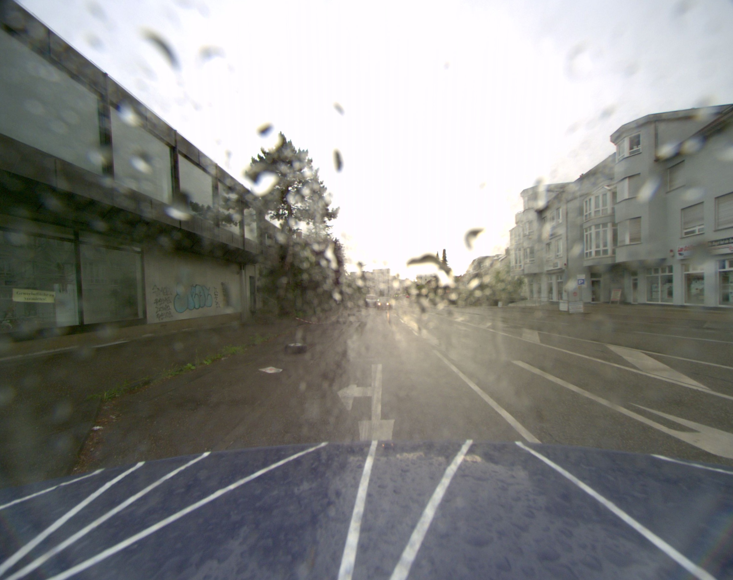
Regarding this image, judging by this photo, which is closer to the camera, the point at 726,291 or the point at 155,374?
the point at 155,374

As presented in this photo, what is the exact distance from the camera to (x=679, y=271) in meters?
16.2

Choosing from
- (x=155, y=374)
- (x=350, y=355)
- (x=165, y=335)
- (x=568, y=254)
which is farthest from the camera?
(x=568, y=254)

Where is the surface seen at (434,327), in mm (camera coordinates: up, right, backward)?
(-1946, 3554, -14229)

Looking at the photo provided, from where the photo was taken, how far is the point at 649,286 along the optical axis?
61.8ft

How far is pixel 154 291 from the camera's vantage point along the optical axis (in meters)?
10.7

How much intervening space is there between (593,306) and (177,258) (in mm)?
27014

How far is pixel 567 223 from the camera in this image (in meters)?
23.4

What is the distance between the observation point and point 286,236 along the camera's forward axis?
2152cm

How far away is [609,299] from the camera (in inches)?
870

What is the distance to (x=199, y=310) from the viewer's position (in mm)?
13286

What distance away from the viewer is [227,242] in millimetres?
13599

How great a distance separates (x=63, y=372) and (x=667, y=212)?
92.4ft

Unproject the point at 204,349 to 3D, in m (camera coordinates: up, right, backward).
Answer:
(-1.82, -4.97, -8.74)

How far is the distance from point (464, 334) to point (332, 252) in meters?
20.8

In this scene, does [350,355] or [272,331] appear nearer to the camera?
[350,355]

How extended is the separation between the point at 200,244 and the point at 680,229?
25.9m

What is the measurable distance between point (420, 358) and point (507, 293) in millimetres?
36288

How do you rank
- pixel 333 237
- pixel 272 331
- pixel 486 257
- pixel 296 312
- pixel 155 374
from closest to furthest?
pixel 155 374, pixel 272 331, pixel 296 312, pixel 333 237, pixel 486 257

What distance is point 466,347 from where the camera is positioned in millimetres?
8552

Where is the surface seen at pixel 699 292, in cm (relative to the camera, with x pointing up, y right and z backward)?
(-13, 1899, -1527)

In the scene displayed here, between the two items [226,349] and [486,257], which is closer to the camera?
[226,349]

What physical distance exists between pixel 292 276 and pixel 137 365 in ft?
51.2
